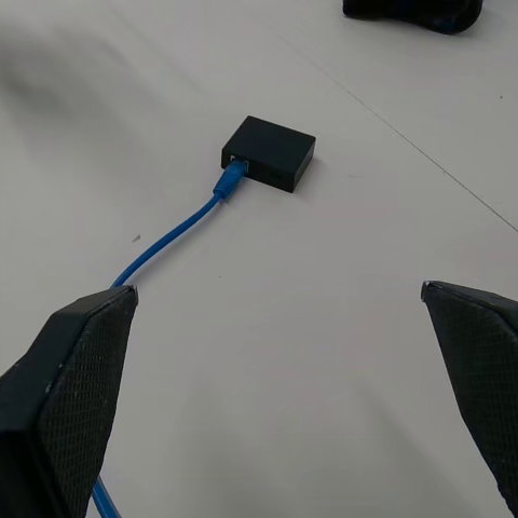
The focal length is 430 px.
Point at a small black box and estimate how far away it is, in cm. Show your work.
Location: (278, 151)
Edge pixels: (230, 138), (306, 166)
Size in the image = sqrt((306 - 230)^2 + (166 - 138)^2) = 81 px
True size: about 5.6 cm
Distance = focal length * true size / size in the image = 430 * 5.6 / 81 = 29.7 cm
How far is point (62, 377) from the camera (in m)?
0.06
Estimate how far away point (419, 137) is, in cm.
33.2
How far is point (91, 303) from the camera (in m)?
0.09
